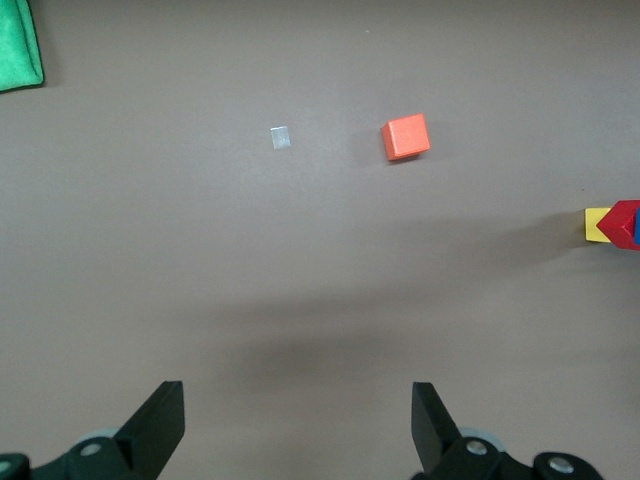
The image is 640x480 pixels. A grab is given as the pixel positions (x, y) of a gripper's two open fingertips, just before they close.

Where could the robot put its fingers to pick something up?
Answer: [[399, 114], [407, 163]]

